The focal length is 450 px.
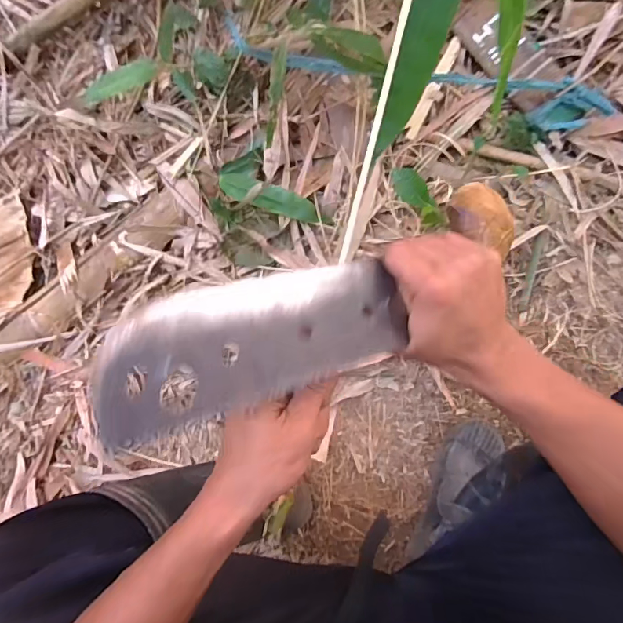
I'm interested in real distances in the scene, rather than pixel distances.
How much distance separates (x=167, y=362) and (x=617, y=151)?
0.781 m

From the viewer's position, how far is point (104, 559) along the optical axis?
366 millimetres

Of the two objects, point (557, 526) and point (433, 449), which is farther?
point (433, 449)

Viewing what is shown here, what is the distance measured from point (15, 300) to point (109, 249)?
8.59 inches

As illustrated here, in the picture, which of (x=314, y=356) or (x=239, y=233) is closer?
(x=314, y=356)

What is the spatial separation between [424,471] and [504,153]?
0.525 meters

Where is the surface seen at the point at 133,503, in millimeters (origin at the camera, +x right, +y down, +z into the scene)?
(-176, 190, 442)

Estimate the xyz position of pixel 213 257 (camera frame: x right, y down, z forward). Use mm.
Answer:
(-176, -97, 805)

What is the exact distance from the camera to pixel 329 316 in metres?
0.300

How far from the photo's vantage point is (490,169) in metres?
0.727

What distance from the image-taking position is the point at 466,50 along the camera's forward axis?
70.1 centimetres

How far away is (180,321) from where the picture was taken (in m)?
0.250

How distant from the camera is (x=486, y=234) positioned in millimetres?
382

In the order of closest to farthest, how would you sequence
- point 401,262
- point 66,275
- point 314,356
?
point 314,356 < point 401,262 < point 66,275

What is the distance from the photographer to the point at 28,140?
907mm

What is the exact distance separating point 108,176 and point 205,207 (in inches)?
8.81

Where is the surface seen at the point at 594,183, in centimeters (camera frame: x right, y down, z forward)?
(45.2, -20.4, 71.5)

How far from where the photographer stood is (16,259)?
89.8cm

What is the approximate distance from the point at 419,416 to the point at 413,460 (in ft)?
0.238

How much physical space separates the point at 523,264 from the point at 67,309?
80.6 cm

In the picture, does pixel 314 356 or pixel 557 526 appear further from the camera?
pixel 557 526

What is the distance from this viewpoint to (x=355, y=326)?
0.309m

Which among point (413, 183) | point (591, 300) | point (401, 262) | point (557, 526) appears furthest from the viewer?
point (591, 300)
